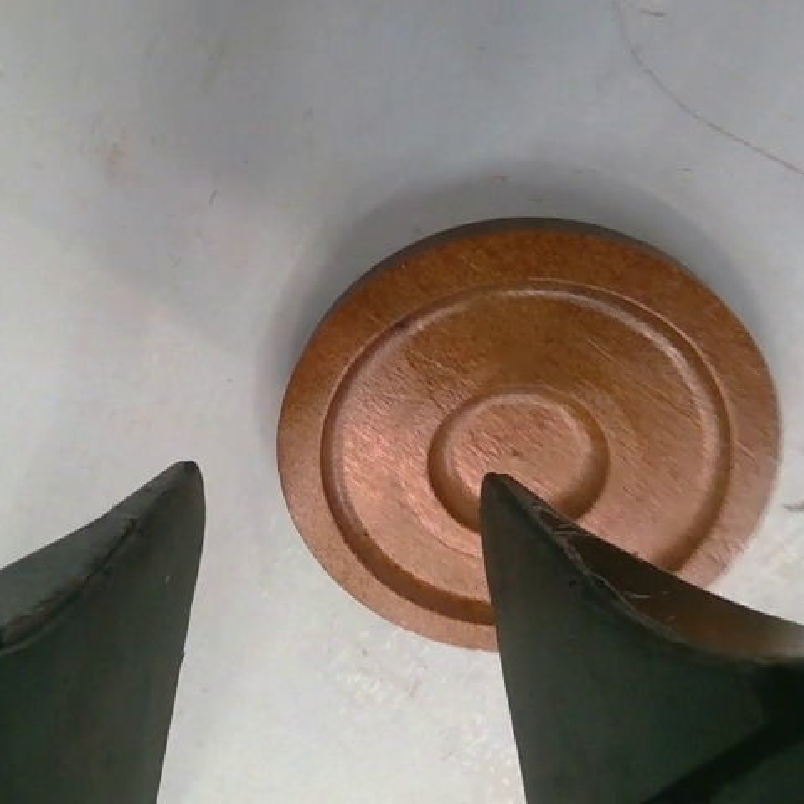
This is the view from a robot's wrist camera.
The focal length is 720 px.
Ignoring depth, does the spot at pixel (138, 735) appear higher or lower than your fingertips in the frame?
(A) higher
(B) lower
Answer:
B
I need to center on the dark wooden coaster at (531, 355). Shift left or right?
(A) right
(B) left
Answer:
A
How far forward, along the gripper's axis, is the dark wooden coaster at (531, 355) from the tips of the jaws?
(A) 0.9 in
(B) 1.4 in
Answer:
A
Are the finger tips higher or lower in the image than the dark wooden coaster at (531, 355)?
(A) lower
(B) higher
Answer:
A
